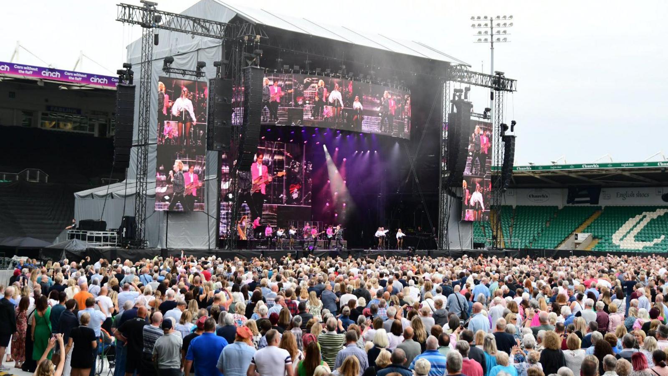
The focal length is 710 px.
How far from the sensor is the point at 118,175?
143ft

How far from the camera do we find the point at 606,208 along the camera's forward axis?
48.4 metres

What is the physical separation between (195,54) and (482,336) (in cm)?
2708

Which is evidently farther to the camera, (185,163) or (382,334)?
(185,163)

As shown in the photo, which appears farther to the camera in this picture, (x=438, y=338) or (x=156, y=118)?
(x=156, y=118)

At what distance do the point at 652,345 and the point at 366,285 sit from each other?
6.06 m

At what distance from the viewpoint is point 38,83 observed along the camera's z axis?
1487 inches

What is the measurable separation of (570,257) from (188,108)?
16.4 meters

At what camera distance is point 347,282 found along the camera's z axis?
13375 millimetres

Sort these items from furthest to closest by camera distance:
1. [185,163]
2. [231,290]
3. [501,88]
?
[501,88]
[185,163]
[231,290]

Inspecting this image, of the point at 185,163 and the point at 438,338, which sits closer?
the point at 438,338

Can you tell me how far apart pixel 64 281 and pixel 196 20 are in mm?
17325

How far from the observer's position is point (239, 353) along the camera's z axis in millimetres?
7668

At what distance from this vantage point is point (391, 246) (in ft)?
130

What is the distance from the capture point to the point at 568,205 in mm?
50094

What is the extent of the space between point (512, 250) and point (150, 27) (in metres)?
22.1

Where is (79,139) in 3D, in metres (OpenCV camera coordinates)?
(-15.54, -2.96, 43.06)

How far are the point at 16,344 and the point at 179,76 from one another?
24.1m

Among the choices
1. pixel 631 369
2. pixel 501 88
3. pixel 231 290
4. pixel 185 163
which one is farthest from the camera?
pixel 501 88

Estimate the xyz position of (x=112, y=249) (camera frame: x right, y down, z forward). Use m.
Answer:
(-7.99, 2.21, 25.39)

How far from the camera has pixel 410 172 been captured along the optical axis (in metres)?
39.2

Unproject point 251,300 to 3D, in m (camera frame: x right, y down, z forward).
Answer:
(-1.30, 1.78, 11.15)

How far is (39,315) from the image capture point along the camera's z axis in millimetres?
10828
